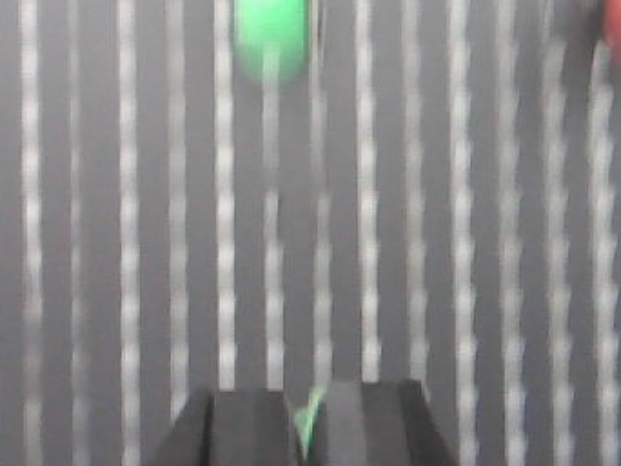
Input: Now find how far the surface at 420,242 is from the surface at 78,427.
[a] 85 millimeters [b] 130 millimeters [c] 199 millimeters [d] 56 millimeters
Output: [b] 130 millimeters
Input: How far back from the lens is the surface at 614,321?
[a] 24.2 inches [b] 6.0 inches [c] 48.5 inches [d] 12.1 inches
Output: [d] 12.1 inches
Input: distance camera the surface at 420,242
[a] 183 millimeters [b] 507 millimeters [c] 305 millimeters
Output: [c] 305 millimeters
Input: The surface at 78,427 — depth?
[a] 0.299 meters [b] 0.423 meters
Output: [a] 0.299 meters
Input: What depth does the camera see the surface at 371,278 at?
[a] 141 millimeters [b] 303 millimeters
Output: [b] 303 millimeters
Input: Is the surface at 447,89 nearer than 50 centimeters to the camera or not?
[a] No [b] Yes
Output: [b] Yes
